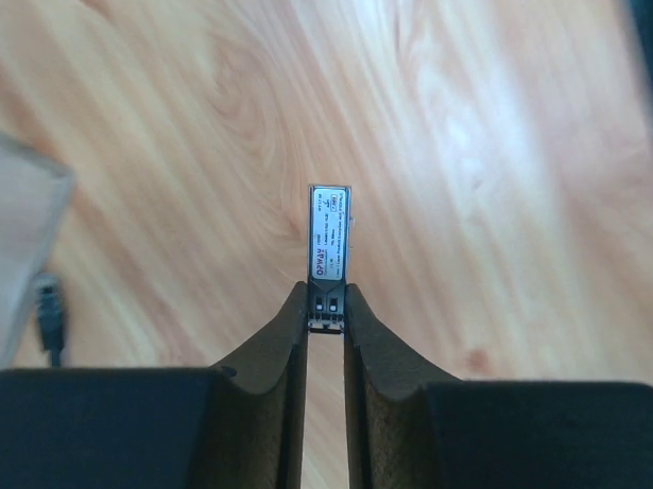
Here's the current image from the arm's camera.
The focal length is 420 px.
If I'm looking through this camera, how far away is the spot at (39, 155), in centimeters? 20.6 centimeters
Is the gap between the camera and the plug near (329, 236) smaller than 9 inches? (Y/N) Y
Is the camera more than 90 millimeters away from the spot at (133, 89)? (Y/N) Y
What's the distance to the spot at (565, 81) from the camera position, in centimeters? 18.1 centimeters
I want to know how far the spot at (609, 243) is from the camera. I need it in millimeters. 202 millimeters
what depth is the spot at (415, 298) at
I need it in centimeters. 21.9 centimeters
